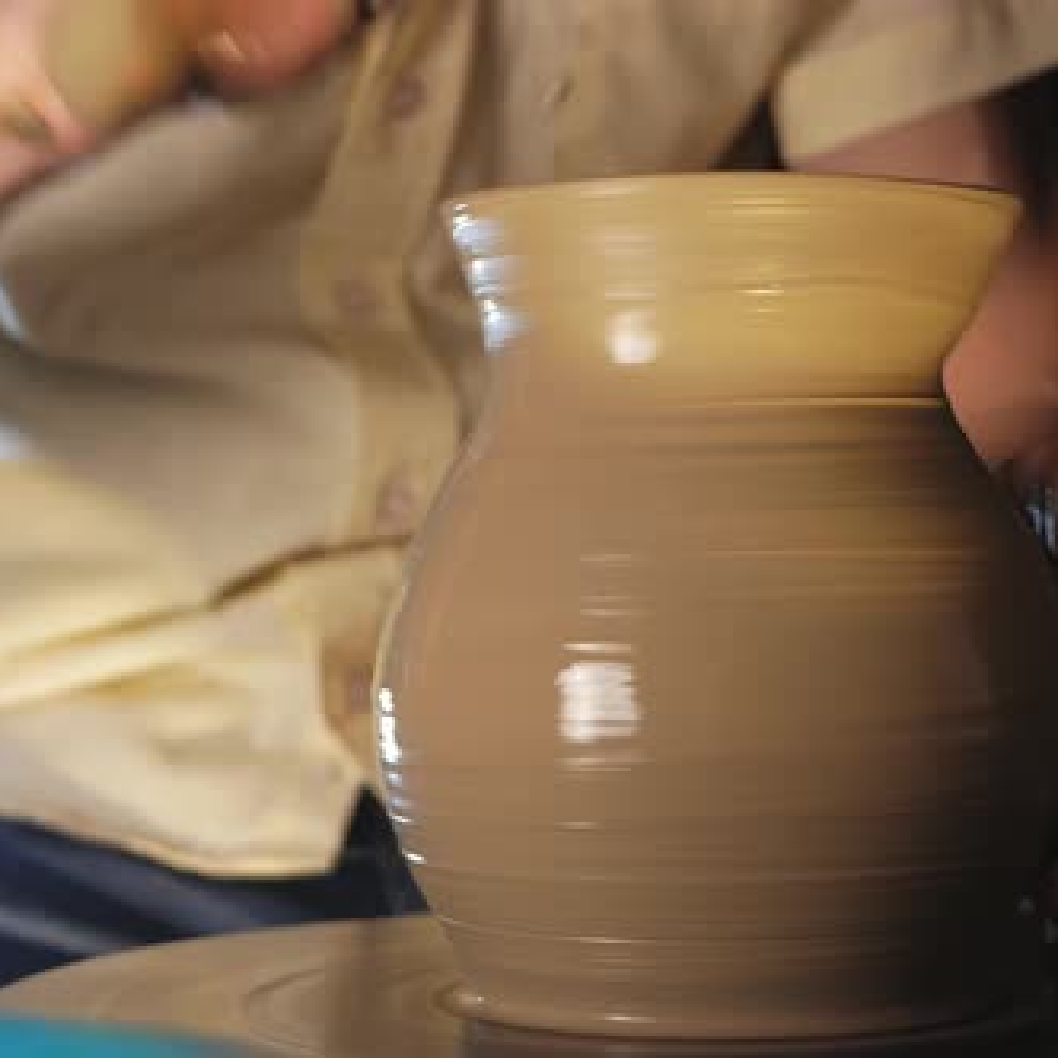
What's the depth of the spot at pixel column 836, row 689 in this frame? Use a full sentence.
From the viewpoint of this photo, the spot at pixel column 836, row 689 is 110.6 cm away.
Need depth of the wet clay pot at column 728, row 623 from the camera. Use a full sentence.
As far as I can tell, the wet clay pot at column 728, row 623 is 110.9 cm from the camera.
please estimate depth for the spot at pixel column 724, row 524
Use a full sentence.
The estimated depth of the spot at pixel column 724, row 524 from the camera is 111.6 cm.
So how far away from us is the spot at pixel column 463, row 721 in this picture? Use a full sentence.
As far as I can tell, the spot at pixel column 463, row 721 is 114.4 cm from the camera.
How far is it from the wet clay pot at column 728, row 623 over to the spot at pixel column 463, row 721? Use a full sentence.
distance from the wet clay pot at column 728, row 623 to the spot at pixel column 463, row 721 is roughly 9.4 cm
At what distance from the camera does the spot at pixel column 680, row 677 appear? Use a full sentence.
From where the picture was taken, the spot at pixel column 680, row 677 is about 110.8 cm away.
